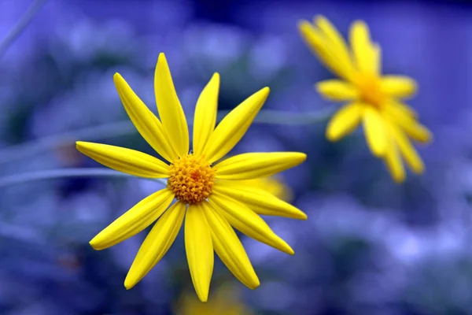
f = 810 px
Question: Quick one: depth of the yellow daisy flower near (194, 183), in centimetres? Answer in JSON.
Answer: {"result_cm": 16}

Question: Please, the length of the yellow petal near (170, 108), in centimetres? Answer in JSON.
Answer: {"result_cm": 2}

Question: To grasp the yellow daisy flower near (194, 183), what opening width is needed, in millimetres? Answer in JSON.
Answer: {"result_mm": 50}

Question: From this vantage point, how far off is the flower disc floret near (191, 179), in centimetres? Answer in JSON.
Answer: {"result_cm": 16}

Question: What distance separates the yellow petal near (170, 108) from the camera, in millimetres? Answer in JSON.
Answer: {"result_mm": 163}

